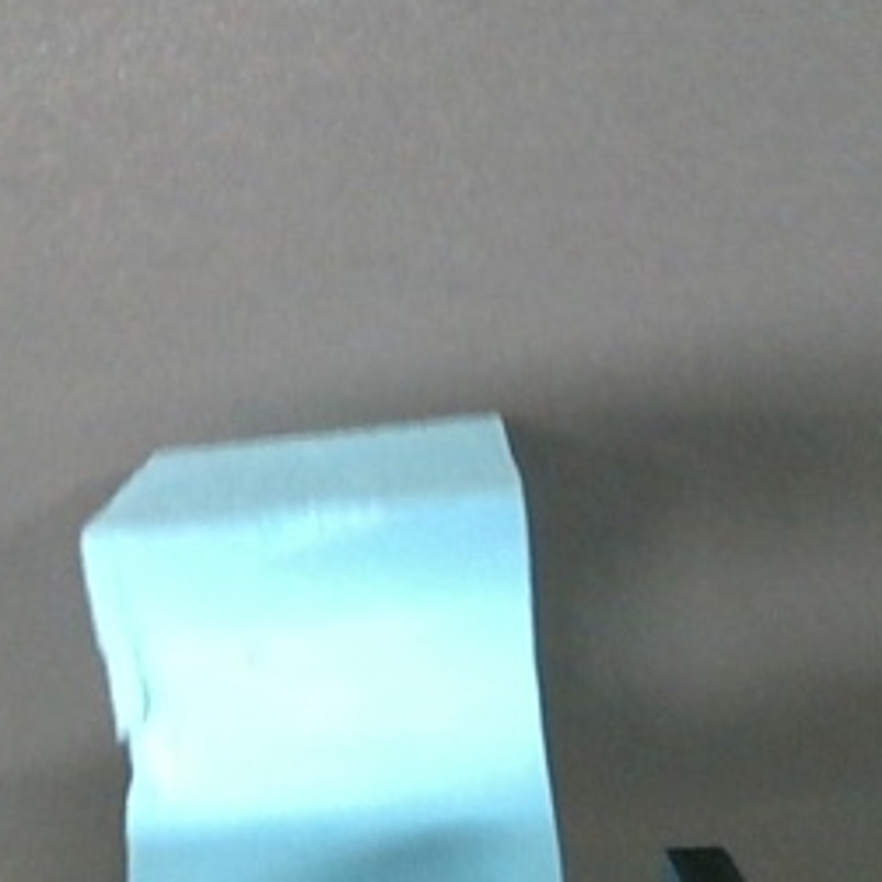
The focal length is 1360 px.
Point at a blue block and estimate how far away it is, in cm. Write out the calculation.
Location: (316, 638)
Edges: (115, 727), (533, 681)
Size in the image = √((533 − 115)² + (727 − 681)²) = 421 px
Actual size ≈ 5.1 cm
Depth = focal length × actual size / size in the image = 1360 × 5.1 / 421 = 16.5 cm
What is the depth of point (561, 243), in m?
0.210
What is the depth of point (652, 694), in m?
0.220
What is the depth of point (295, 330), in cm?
21.4
